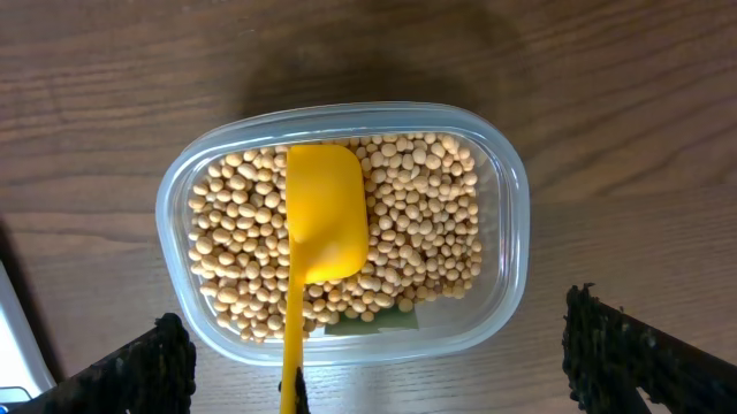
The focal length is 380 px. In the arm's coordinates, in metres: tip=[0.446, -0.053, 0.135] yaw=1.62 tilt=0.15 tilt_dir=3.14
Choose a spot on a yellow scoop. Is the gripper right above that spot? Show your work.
Yellow scoop: pixel (326, 205)
Spot straight below the gripper: (364, 243)
Error right in the image ~ -0.016 m
Error up in the image ~ 0.017 m
Image right, in the arm's axes = (cos(yaw), sin(yaw)) = (cos(1.62), sin(1.62)) = (-0.049, 0.999)
Image up, in the arm's axes = (-sin(yaw), cos(yaw)) = (-0.999, -0.049)
Move = error right * image right + error up * image up = -0.016 * (-0.049, 0.999) + 0.017 * (-0.999, -0.049) = (-0.016, -0.017) m
Goal = tip + move = (0.446, -0.053) + (-0.016, -0.017) = (0.430, -0.070) m
Distance to move = sqrt((-0.016)**2 + (-0.017)**2) = 0.023 m
Lined up (within 0.02 m)? 0.023 >= 0.02, so no
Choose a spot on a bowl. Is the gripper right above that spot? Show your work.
Bowl: pixel (456, 322)
Spot straight below the gripper: (364, 243)
Error right in the image ~ 0.045 m
Error up in the image ~ -0.046 m
Image right, in the arm's axes = (cos(yaw), sin(yaw)) = (cos(1.62), sin(1.62)) = (-0.049, 0.999)
Image up, in the arm's axes = (-sin(yaw), cos(yaw)) = (-0.999, -0.049)
Move = error right * image right + error up * image up = 0.045 * (-0.049, 0.999) + (-0.046) * (-0.999, -0.049) = (0.044, 0.047) m
Goal = tip + move = (0.446, -0.053) + (0.044, 0.047) = (0.490, -0.006) m
Distance to move = sqrt(0.044**2 + 0.047**2) = 0.064 m
Lined up (within 0.02 m)? 0.064 >= 0.02, so no
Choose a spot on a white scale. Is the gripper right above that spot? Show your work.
White scale: pixel (27, 380)
Spot straight below the gripper: (364, 243)
Error right in the image ~ -0.231 m
Error up in the image ~ -0.125 m
Image right, in the arm's axes = (cos(yaw), sin(yaw)) = (cos(1.62), sin(1.62)) = (-0.049, 0.999)
Image up, in the arm's axes = (-sin(yaw), cos(yaw)) = (-0.999, -0.049)
Move = error right * image right + error up * image up = -0.231 * (-0.049, 0.999) + (-0.125) * (-0.999, -0.049) = (0.136, -0.225) m
Goal = tip + move = (0.446, -0.053) + (0.136, -0.225) = (0.582, -0.278) m
Distance to move = sqrt(0.136**2 + (-0.225)**2) = 0.263 m
Lined up (within 0.02 m)? 0.263 >= 0.02, so no
